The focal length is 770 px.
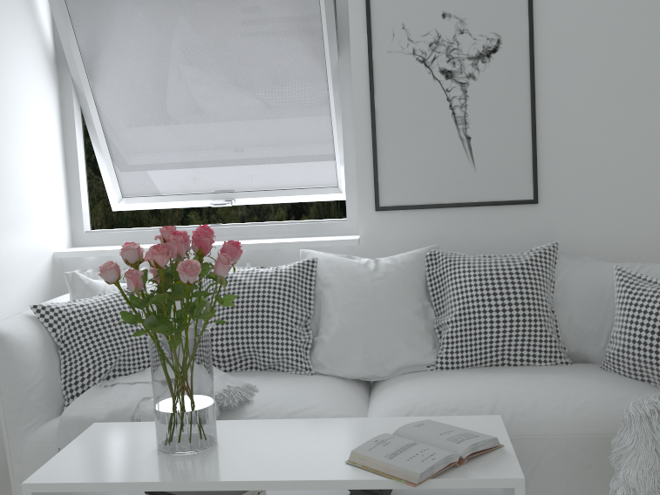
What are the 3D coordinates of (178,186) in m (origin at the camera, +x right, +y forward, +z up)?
(-0.80, 4.09, 0.33)

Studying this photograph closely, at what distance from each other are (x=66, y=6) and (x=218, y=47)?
28.0 inches

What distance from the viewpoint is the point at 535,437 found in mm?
2464

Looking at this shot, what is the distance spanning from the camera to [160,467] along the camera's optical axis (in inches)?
76.6

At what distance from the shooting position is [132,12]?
3543 millimetres

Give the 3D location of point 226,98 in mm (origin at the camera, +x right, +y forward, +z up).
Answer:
(-507, 3771, 731)

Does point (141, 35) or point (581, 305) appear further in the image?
point (141, 35)

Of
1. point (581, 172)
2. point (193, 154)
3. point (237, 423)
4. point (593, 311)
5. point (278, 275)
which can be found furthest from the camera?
point (193, 154)

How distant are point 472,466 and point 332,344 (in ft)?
3.93

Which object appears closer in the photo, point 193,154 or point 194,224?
point 193,154

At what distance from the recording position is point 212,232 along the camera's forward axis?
2.13 m

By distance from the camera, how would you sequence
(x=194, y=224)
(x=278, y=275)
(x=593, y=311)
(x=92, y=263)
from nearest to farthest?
(x=593, y=311) < (x=278, y=275) < (x=92, y=263) < (x=194, y=224)

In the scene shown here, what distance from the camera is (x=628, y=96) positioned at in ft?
11.0

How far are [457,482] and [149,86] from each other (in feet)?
8.69

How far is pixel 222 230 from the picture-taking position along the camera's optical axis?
3.72 meters

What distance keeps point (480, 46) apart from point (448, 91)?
235 mm

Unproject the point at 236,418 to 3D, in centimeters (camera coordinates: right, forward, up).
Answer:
(-31, 261, -58)

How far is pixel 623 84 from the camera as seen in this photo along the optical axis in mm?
3348

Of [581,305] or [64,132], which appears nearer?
[581,305]

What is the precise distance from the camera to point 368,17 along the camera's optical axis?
11.2 feet

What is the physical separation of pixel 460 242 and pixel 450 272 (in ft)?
1.45

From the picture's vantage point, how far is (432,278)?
3.11 m

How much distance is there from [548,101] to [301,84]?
45.4 inches
